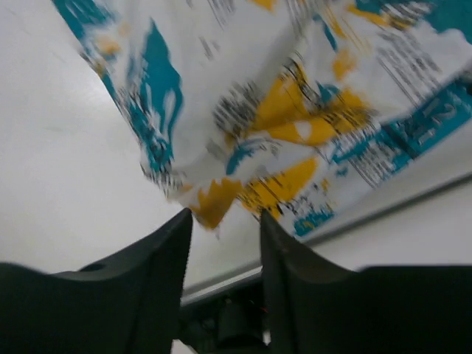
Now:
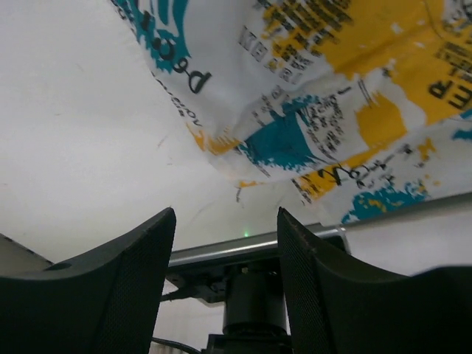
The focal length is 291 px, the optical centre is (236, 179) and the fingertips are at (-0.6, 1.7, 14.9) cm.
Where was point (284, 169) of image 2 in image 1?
[244, 203]
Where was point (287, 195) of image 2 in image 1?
[251, 229]
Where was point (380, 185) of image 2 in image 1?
[307, 211]
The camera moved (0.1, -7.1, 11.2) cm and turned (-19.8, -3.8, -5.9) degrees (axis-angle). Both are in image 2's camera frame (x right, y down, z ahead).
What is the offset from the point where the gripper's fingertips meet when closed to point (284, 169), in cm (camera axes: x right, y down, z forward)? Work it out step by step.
In image 1: (244, 203)
Lens distortion: small
With the camera's turn undone = (244, 203) rotated by (19.8, 3.8, 5.9) degrees = (267, 102)
Parallax in y = 102 - 169 = -67 px
Pixels from centre = 102 - 179 = -77 px
Depth = (focal length * move down - pixels from centre * move ahead) / parallax = (291 * (-7.1) - (-77) * 11.2) / (-67) = (-2066.1 - (-862.4)) / (-67) = -1203.7 / (-67) = 18.0 cm
Right of the camera = (x - centre x) * depth / focal length = (284 - 236) * 18.0 / 291 = 3.0 cm
Down from the camera = (y - centre y) * depth / focal length = (169 - 179) * 18.0 / 291 = -0.6 cm
From the fingertips = (right, down, depth) - fingertips = (3.0, -0.6, 18.0) - (-0.6, 1.7, 14.9) = (3.6, -2.3, 3.1) cm
Between the fingers? no
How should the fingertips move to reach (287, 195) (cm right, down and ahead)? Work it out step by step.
In image 1: (251, 229)
Lens distortion: small
With the camera's turn undone = (251, 229) rotated by (19.8, 3.8, 5.9) degrees = (271, 130)
Parallax in y = 130 - 195 = -65 px
Pixels from centre = 130 - 179 = -49 px
Depth = (focal length * move down - pixels from centre * move ahead) / parallax = (291 * (-7.1) - (-49) * 11.2) / (-65) = (-2066.1 - (-548.8)) / (-65) = -1517.3 / (-65) = 23.3 cm
Right of the camera = (x - centre x) * depth / focal length = (287 - 236) * 23.3 / 291 = 4.1 cm
Down from the camera = (y - centre y) * depth / focal length = (195 - 179) * 23.3 / 291 = 1.3 cm
From the fingertips = (right, down, depth) - fingertips = (4.1, 1.3, 23.3) - (-0.6, 1.7, 14.9) = (4.7, -0.4, 8.4) cm
Between the fingers? no
